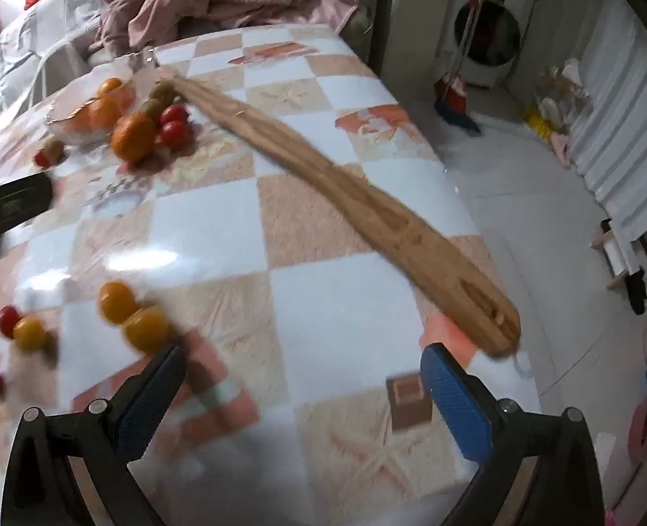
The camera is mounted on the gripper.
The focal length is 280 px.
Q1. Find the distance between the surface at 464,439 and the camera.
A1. 6.8 cm.

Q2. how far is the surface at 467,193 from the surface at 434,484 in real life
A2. 109.3 cm.

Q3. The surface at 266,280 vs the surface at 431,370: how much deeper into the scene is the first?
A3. 3.1 cm.

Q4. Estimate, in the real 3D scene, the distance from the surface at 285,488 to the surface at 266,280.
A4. 9.7 cm.

